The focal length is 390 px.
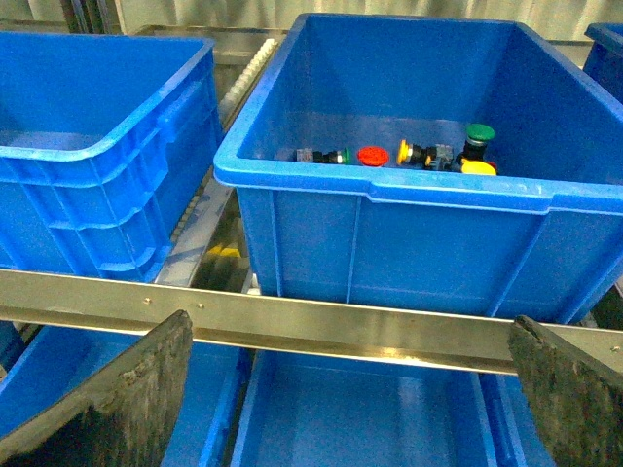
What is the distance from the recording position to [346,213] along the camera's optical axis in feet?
1.012

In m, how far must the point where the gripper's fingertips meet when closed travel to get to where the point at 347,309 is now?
0.256

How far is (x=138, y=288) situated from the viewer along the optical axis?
36.8cm

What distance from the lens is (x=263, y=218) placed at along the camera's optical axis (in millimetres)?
326

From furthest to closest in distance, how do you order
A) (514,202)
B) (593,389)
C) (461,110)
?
(461,110), (514,202), (593,389)

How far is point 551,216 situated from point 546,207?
0.022 m

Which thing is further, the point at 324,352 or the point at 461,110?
the point at 461,110

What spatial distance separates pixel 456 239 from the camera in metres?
0.311

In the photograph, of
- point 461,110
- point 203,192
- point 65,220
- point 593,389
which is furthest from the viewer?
point 461,110

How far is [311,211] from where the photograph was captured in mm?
314

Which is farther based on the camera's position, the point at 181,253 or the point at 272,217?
the point at 181,253

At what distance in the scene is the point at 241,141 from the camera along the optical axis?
0.324 metres

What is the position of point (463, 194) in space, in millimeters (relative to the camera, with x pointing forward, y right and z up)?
(265, 104, 30)

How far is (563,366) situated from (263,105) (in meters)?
0.355

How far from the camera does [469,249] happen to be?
1.039ft

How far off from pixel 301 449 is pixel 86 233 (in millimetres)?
602

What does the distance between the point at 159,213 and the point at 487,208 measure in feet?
1.052

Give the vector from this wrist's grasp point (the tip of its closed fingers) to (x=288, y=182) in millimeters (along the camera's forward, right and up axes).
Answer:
(185, -26, 63)

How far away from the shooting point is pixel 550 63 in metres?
0.484

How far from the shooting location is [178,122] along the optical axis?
43.7 cm

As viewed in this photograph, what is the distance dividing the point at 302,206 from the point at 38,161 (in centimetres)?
21.9

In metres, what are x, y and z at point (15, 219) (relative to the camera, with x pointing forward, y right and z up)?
(0.368, -0.284, 0.018)

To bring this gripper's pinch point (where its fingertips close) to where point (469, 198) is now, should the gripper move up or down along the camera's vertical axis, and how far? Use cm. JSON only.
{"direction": "up", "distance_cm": 4.9}

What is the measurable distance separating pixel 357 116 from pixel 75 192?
537 mm

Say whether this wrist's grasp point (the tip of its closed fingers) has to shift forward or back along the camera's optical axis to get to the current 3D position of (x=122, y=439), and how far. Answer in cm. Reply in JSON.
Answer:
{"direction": "back", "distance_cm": 3.0}

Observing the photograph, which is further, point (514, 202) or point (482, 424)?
point (482, 424)

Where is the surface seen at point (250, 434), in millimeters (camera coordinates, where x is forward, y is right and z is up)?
(689, -109, -349)
